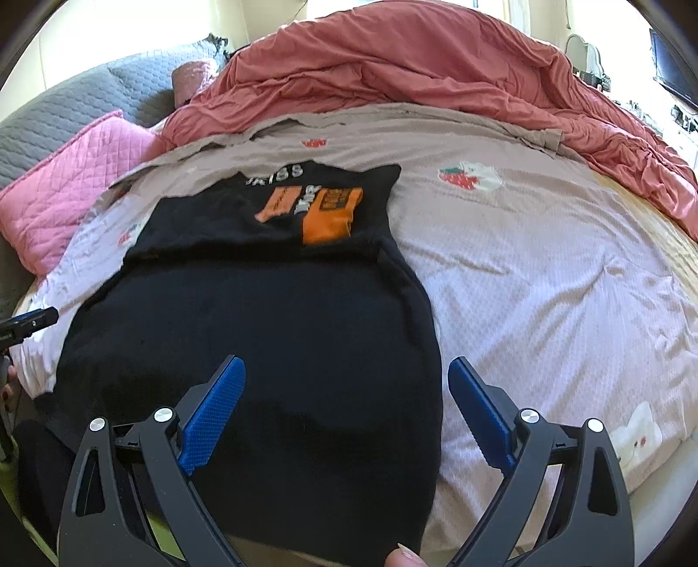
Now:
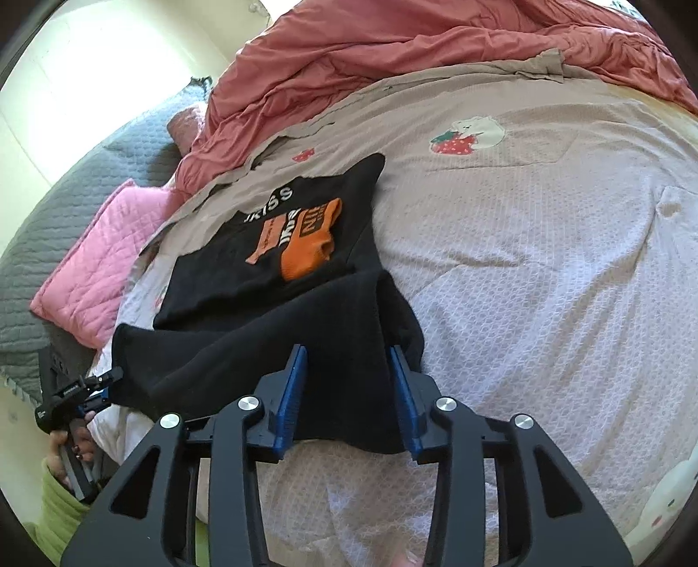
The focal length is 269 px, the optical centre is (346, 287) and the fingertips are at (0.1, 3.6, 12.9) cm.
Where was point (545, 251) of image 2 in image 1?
[523, 271]
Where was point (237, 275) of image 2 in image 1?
[244, 227]
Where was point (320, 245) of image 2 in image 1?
[345, 221]
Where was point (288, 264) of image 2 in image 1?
[309, 229]
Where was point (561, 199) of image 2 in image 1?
[537, 242]
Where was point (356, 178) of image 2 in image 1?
[378, 178]
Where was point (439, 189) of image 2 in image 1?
[446, 208]
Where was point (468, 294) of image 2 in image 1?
[469, 285]
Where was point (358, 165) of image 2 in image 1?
[379, 168]
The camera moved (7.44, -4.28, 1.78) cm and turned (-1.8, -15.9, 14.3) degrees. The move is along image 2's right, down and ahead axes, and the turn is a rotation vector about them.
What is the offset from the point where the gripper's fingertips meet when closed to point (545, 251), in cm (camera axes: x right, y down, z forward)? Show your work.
In image 1: (523, 271)
Lens distortion: too large to triangulate
Depth ≈ 13.6 cm
Right of the camera ≈ 12.8 cm
Down from the camera ≈ -2.3 cm
Offset = (right, down, depth) - fingertips = (12.8, -2.3, 13.6) - (0.1, 3.6, 12.9) = (12.7, -5.9, 0.7) cm
Between the fingers? no
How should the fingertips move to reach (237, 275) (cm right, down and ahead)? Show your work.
In image 1: (244, 227)
Lens distortion: small
With the camera's turn undone = (244, 227) rotated by (1.8, 15.9, -14.3) degrees = (310, 239)
Shift in x = 310 - 237 = 73 px
Pixels from centre = 310 - 346 = -36 px
Depth = (focal length · move right - pixels from centre · move ahead) / shift = (269 · 7.44 - (-36) · 1.78) / 73 = (2001.36 - (-64.08)) / 73 = 2065.44 / 73 = 28.3 cm
Right of the camera ≈ -12.2 cm
Down from the camera ≈ -1.3 cm
Offset = (right, down, depth) - fingertips = (-12.2, -1.3, 28.3) - (0.1, 3.6, 12.9) = (-12.3, -4.9, 15.4) cm
Between the fingers? no
